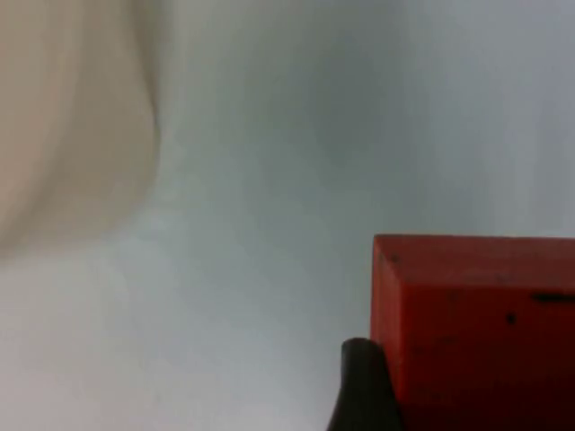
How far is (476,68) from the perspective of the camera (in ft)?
0.85

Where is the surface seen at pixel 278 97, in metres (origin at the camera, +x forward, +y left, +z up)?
(0.262, 0.004, 0.064)

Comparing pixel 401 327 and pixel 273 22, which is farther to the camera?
pixel 273 22

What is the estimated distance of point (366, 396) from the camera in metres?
0.09

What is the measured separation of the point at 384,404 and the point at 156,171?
201 mm

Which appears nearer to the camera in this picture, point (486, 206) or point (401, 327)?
point (401, 327)

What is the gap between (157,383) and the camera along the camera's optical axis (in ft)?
0.87

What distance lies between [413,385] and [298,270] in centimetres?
16.9

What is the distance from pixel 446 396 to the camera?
94 millimetres

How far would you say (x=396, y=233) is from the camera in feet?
0.85

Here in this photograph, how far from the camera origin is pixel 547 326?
8.9 cm

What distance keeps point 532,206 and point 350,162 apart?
0.09 meters

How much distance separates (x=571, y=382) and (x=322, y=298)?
0.17 meters

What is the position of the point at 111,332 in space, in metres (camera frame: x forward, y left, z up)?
(0.265, 0.084, -0.049)

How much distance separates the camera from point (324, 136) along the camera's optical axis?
26.1cm

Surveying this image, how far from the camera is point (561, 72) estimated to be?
257 mm

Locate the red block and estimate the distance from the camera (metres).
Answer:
[476, 327], 0.091 metres
